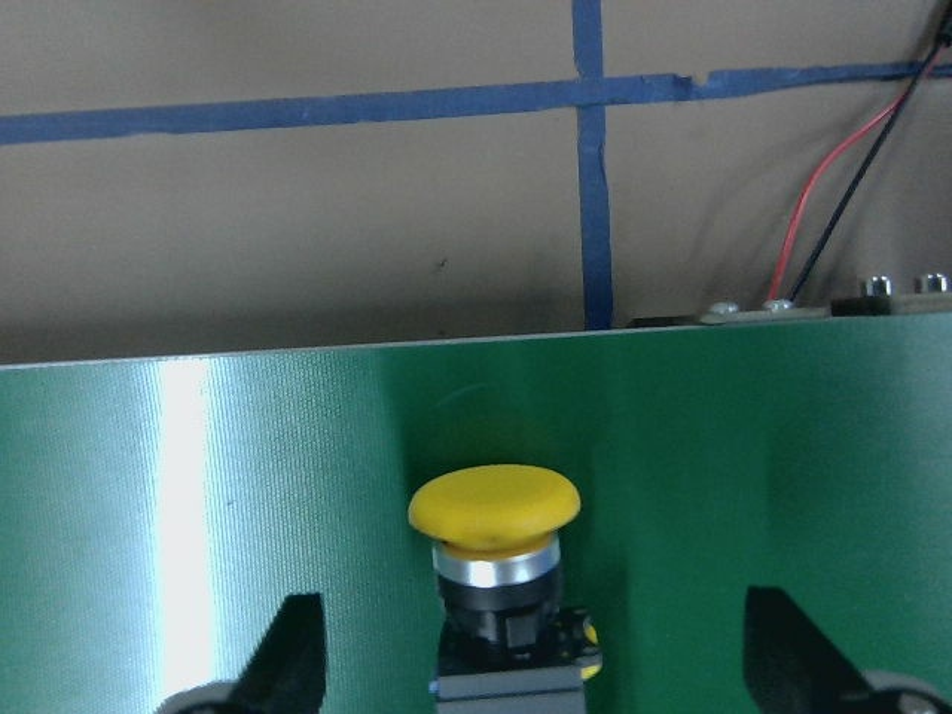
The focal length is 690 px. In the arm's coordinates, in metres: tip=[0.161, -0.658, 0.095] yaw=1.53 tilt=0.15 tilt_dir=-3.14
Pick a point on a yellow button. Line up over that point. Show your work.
Yellow button: pixel (503, 506)
Going straight down, the gripper lands at: (529, 606)
Offset right in the picture ~ -0.006 m
Offset up in the picture ~ 0.024 m
Picture right, in the arm's axes = (cos(yaw), sin(yaw)) = (cos(1.53), sin(1.53)) = (0.041, 0.999)
Picture up, in the arm's axes = (-sin(yaw), cos(yaw)) = (-0.999, 0.041)
Move = offset right * picture right + offset up * picture up = -0.006 * (0.041, 0.999) + 0.024 * (-0.999, 0.041) = (-0.024, -0.005) m
Target = tip + move = (0.161, -0.658) + (-0.024, -0.005) = (0.137, -0.663) m
Length of the move = sqrt((-0.024)**2 + (-0.005)**2) = 0.025 m
Lined up to begin with (within 0.02 m)? 0.025 >= 0.02, so no
